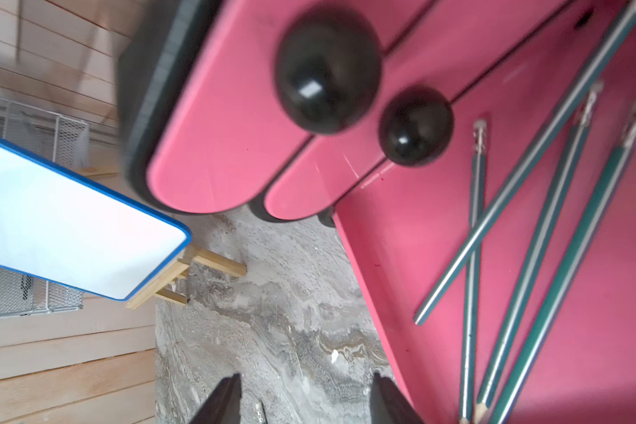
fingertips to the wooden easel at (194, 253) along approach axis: 0.21 m
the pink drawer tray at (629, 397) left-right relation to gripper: right
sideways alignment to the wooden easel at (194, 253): 0.13 m left
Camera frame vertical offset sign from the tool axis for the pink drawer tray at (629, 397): down
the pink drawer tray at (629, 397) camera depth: 0.13 m
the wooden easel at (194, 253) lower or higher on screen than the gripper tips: higher
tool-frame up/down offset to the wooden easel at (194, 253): 0.08 m down
